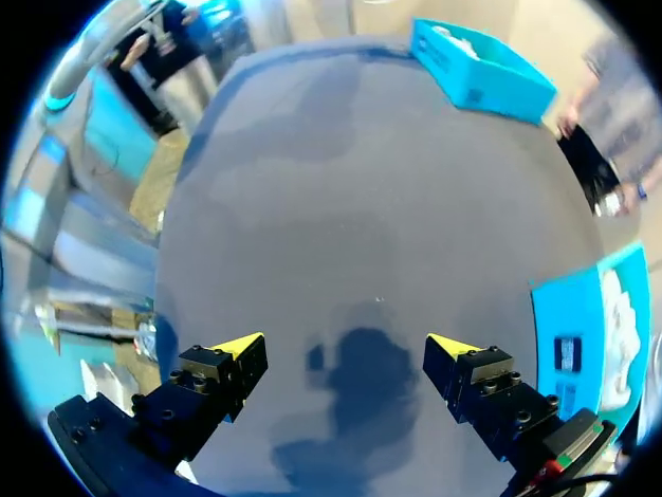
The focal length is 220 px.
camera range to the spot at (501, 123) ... 13.4 inches
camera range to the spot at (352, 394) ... 9.2 inches
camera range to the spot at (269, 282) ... 11.6 inches
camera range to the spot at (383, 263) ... 11.0 inches
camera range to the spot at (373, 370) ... 9.5 inches
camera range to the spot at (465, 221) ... 11.1 inches
